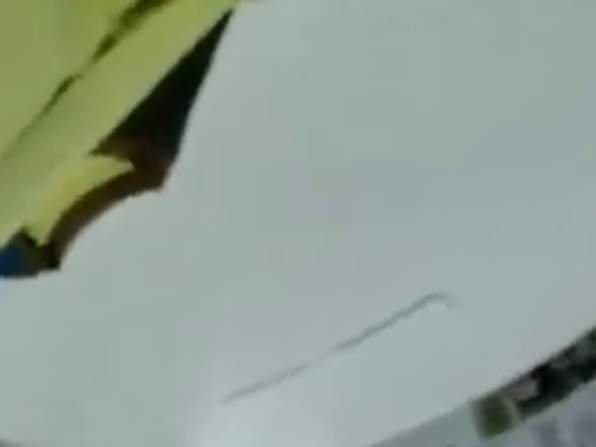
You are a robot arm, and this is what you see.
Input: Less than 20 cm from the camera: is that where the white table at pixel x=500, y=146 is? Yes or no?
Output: no
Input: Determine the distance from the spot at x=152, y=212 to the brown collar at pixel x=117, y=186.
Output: roughly 3.5 cm
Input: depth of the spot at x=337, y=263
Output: roughly 39.4 cm
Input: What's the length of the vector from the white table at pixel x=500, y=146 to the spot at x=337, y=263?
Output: roughly 16.3 cm
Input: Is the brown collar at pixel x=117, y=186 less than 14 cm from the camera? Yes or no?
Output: no
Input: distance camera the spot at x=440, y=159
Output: roughly 32.9 cm
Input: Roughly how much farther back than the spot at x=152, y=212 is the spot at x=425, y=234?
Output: roughly 9.6 cm
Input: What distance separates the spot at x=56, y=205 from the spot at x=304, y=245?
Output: roughly 18.6 cm
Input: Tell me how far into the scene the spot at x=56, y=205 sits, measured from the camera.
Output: roughly 27.7 cm
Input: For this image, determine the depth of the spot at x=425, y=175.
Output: roughly 33.7 cm
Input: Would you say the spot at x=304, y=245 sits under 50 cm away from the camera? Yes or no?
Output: yes
